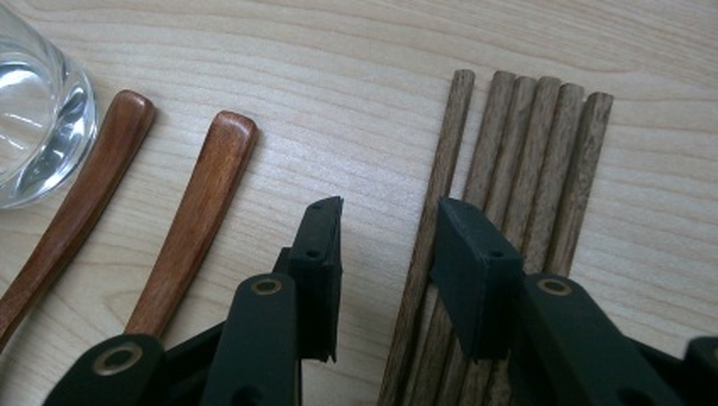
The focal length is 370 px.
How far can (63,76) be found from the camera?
128 millimetres

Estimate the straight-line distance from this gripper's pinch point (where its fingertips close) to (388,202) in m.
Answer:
0.011

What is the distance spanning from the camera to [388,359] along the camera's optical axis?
0.110 meters

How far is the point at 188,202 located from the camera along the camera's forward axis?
0.398 feet

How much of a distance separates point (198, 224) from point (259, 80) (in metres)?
0.056

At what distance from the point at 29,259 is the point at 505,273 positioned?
14.5cm

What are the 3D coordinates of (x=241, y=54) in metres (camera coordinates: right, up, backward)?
(-0.044, 0.056, -0.137)

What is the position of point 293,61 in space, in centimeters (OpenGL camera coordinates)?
(-2.3, 5.2, -13.5)

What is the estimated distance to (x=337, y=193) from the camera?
124 mm

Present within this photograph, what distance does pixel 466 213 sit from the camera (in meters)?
0.087

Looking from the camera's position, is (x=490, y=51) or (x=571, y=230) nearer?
(x=571, y=230)

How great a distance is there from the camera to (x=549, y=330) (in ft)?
0.185

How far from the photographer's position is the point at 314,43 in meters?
0.136

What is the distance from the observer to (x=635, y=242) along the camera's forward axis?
11.2 cm

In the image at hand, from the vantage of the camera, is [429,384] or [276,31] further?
[276,31]

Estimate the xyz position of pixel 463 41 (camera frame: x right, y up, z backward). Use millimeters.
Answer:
(38, 58, -131)

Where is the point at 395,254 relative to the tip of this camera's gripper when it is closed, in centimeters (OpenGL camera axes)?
(0.3, -1.0, -0.5)

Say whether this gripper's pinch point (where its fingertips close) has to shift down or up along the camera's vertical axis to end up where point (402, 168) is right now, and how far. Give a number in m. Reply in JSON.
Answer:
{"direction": "up", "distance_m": 0.018}

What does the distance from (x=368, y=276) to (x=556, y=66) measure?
96 mm

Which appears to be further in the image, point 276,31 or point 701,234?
point 276,31

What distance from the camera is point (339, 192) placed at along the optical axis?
0.124m

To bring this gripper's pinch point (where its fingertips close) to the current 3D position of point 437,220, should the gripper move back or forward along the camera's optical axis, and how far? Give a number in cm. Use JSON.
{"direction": "back", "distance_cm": 2.0}

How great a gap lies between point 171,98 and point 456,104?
4.06 inches

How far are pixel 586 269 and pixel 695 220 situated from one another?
3.7 centimetres

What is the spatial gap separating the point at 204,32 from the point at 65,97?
0.054 metres
